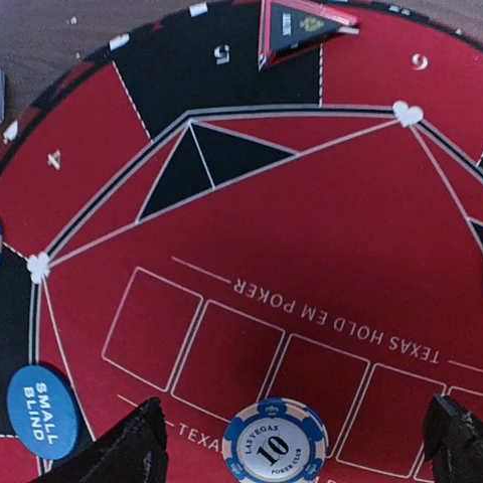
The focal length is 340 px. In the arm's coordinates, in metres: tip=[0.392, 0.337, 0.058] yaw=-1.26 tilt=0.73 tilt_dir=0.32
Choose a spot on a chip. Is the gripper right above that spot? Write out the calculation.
Chip: pixel (275, 440)
Spot straight below the gripper: (299, 406)
Gap right in the image ≈ -0.010 m
Gap up in the image ≈ -0.014 m
Image right, in the arm's axes = (cos(yaw), sin(yaw)) = (cos(-1.26), sin(-1.26)) = (0.306, -0.952)
Image up, in the arm's axes = (-sin(yaw), cos(yaw)) = (0.952, 0.306)
Move = gap right * image right + gap up * image up = -0.010 * (0.306, -0.952) + (-0.014) * (0.952, 0.306) = (-0.016, 0.005) m
Target = tip + move = (0.392, 0.337) + (-0.016, 0.005) = (0.376, 0.342) m
Length of the move = sqrt((-0.016)^2 + 0.005^2) = 0.017 m
Lined up (within 0.02 m)? 0.017 < 0.02, so yes
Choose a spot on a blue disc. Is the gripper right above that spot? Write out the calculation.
Blue disc: pixel (40, 403)
Spot straight below the gripper: (299, 406)
Gap right in the image ≈ -0.125 m
Gap up in the image ≈ -0.013 m
Image right, in the arm's axes = (cos(yaw), sin(yaw)) = (cos(-1.26), sin(-1.26)) = (0.306, -0.952)
Image up, in the arm's axes = (-sin(yaw), cos(yaw)) = (0.952, 0.306)
Move = gap right * image right + gap up * image up = -0.125 * (0.306, -0.952) + (-0.013) * (0.952, 0.306) = (-0.051, 0.115) m
Target = tip + move = (0.392, 0.337) + (-0.051, 0.115) = (0.341, 0.452) m
Length of the move = sqrt((-0.051)^2 + 0.115^2) = 0.126 m
Lined up (within 0.02 m)? 0.126 >= 0.02, so no
